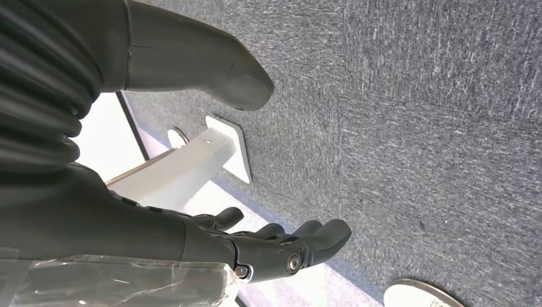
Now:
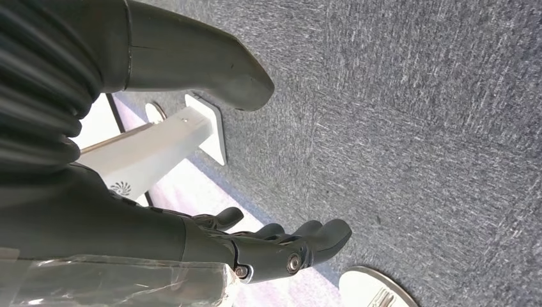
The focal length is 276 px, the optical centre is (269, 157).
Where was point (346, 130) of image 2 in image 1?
[376, 133]
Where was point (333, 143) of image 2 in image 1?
[363, 148]
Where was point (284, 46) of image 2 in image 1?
[302, 55]
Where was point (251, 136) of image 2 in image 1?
[275, 150]
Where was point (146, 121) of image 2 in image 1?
[169, 148]
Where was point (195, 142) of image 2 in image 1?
[219, 163]
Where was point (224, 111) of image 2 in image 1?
[245, 129]
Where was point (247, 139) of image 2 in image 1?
[271, 154]
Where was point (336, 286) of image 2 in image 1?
[380, 302]
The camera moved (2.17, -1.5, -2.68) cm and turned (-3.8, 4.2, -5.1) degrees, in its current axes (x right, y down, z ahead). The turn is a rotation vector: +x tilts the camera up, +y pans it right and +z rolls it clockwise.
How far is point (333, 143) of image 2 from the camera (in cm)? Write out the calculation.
Match in image 1: (363, 148)
Lens distortion: small
With the camera's turn undone = (363, 148) rotated by (3.8, -4.2, 5.1) degrees = (342, 137)
Parallax in x = 342 − 333 = 9 px, too small to triangulate
Estimated depth ≈ 84.2 cm
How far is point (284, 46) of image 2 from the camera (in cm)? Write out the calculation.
Match in image 1: (302, 55)
Lens distortion: small
With the camera's turn undone = (302, 55) rotated by (3.8, -4.2, 5.1) degrees = (292, 37)
Parallax in y = 37 − 46 = -9 px, too small to triangulate
Estimated depth ≈ 81.3 cm
